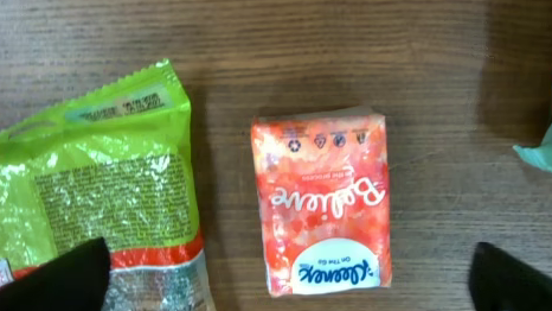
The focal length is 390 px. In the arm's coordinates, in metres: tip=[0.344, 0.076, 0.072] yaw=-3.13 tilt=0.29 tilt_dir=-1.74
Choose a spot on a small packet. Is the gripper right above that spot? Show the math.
Small packet: at (320, 151)
Going straight down, the gripper lands at: (281, 188)
Offset right in the picture ≈ 0.014 m
Offset up in the picture ≈ 0.016 m
Picture right, in the arm's axes = (cos(yaw), sin(yaw)) = (cos(-3.13), sin(-3.13)) = (-1.000, -0.012)
Picture up, in the arm's axes = (-sin(yaw), cos(yaw)) = (0.012, -1.000)
Move = offset right × picture right + offset up × picture up = 0.014 × (-1.000, -0.012) + 0.016 × (0.012, -1.000) = (-0.014, -0.016) m
Target = tip + move = (0.344, 0.076) + (-0.014, -0.016) = (0.330, 0.060) m
Distance to move = √((-0.014)² + (-0.016)²) = 0.021 m
Lined up (within 0.02 m)? 0.021 ≥ 0.02, so no
